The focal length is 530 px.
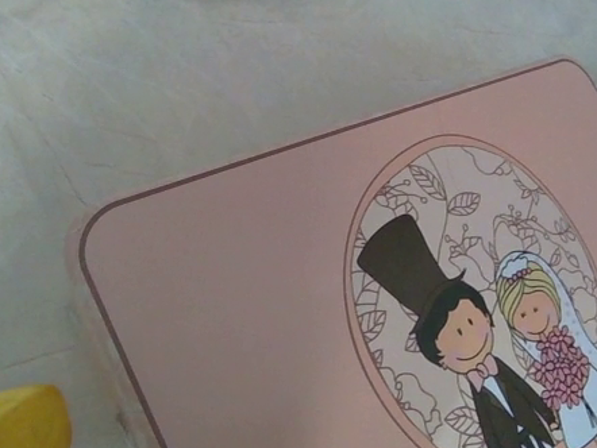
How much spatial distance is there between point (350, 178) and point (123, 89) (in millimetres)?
128

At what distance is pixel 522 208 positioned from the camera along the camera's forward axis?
0.20 meters

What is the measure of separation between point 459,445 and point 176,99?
18.9 cm

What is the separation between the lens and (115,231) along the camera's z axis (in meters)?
0.14

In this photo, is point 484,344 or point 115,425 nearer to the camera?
point 484,344

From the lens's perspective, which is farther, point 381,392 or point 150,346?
point 381,392

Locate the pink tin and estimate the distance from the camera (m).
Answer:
(242, 333), 0.143 m

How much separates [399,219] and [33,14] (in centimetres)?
18.6

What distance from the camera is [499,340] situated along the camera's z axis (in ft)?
0.58

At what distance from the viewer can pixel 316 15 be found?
303 millimetres

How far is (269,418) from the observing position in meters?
0.14

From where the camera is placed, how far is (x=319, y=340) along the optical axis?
151mm

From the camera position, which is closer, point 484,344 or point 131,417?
point 131,417

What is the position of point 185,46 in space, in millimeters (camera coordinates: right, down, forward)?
(-55, -87, 262)

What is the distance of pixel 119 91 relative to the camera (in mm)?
242

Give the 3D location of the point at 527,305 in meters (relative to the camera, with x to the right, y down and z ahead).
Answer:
(0.082, 0.029, 0.186)

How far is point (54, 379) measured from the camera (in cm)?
19.9

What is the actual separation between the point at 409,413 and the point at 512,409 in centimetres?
4.1
